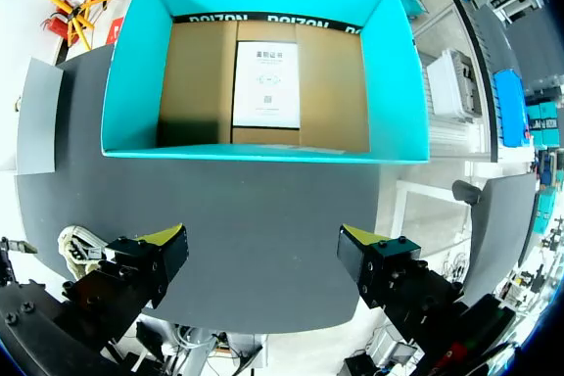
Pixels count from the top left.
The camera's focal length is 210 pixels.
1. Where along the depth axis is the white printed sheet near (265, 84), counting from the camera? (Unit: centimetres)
34.9
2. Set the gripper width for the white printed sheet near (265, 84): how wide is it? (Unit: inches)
4.5
